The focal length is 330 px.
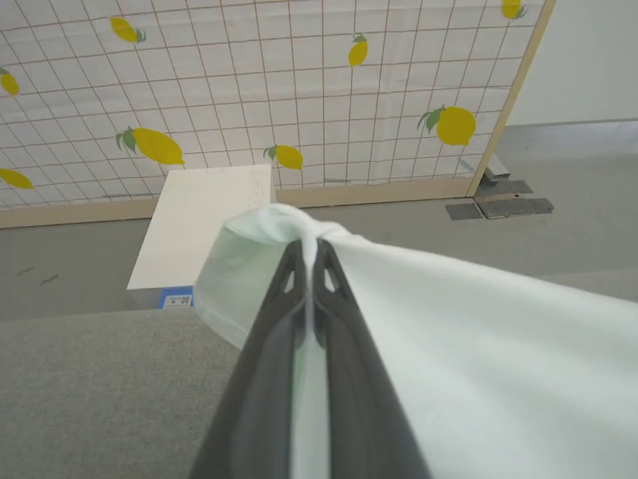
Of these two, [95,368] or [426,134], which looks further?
[426,134]

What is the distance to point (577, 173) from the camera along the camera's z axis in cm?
82.8

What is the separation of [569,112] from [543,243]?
387 millimetres

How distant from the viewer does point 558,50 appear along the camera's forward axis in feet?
2.277

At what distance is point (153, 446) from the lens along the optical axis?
6.62 inches

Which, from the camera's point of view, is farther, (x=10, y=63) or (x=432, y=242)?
(x=432, y=242)

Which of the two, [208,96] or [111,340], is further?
[208,96]

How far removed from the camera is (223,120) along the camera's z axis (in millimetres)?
563

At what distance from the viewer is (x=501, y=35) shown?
1.637ft

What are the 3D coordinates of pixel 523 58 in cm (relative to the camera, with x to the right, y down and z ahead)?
(32.9, -29.3, 53.0)

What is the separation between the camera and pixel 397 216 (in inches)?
28.89

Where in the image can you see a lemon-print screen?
(204, 94)

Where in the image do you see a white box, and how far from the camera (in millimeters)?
(204, 226), 548 millimeters

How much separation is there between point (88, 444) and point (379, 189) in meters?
0.652

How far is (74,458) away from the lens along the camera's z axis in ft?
0.534

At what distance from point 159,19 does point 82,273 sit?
517 mm

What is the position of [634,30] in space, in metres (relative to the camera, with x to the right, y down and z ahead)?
(0.662, -0.437, 0.673)

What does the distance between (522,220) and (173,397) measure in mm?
757

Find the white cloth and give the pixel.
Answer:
(470,319)

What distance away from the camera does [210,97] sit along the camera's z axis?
0.530 meters
